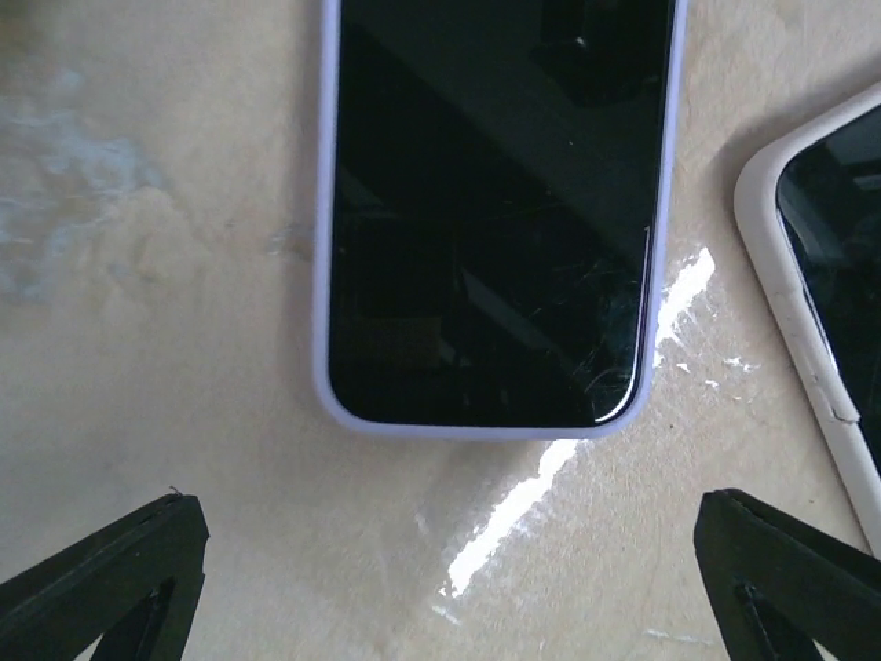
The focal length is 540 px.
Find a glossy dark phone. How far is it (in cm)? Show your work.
Location: (500, 124)
Endpoints: (333, 202), (655, 219)
Apparent span = √((655 - 333)² + (219 - 202)²) = 322 px
Physical span ≈ 7.0 cm
Depth = focal length × physical span / apparent span = 540 × 7.0 / 322 = 11.7 cm
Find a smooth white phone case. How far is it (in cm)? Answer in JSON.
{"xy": [760, 221], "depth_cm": 12.6}
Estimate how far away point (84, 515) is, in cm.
12.1
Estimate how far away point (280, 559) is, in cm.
12.9
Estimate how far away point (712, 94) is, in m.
0.130
